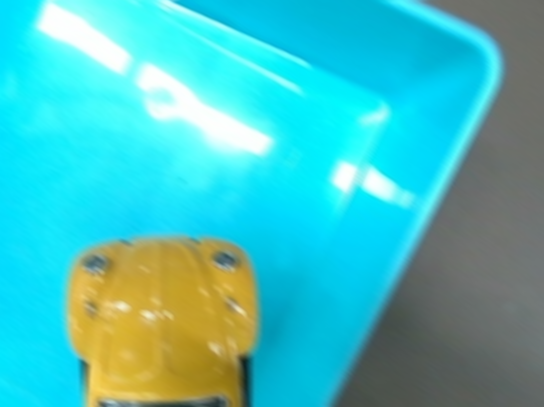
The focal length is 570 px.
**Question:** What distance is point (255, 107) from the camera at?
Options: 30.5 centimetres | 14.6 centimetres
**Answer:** 30.5 centimetres

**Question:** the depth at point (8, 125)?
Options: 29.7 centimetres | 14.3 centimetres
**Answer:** 29.7 centimetres

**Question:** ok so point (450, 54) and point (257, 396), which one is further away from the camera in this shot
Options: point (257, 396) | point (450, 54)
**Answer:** point (257, 396)

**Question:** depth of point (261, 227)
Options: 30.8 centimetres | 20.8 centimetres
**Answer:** 30.8 centimetres

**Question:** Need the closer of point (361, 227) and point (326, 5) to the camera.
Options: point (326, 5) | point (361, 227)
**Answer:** point (326, 5)

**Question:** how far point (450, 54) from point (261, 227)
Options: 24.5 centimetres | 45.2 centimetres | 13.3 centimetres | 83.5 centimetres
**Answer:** 13.3 centimetres

